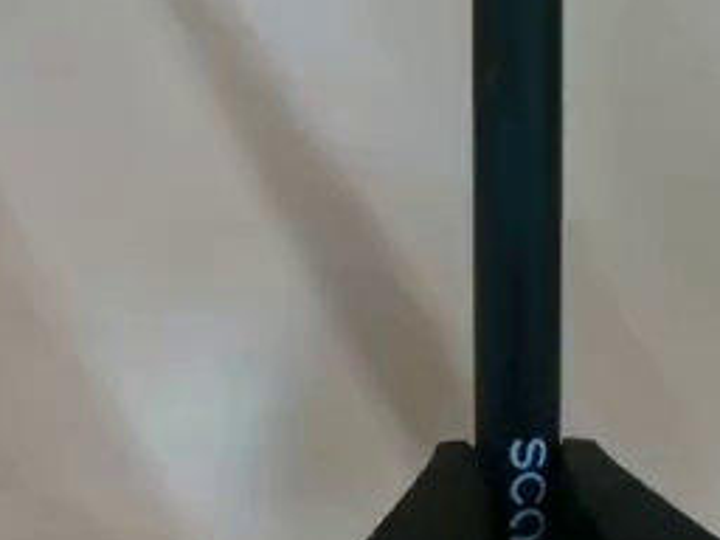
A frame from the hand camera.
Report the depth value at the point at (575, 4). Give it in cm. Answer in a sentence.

The point at (575, 4) has a depth from the camera of 14.7 cm.

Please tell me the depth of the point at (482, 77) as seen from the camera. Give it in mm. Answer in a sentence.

Seen from the camera, the point at (482, 77) lies at a depth of 97 mm.

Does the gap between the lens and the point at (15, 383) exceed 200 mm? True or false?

False

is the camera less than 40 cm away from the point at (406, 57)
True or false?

True

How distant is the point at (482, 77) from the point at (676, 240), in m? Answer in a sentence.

The real-world distance between the point at (676, 240) and the point at (482, 77) is approximately 0.063 m.

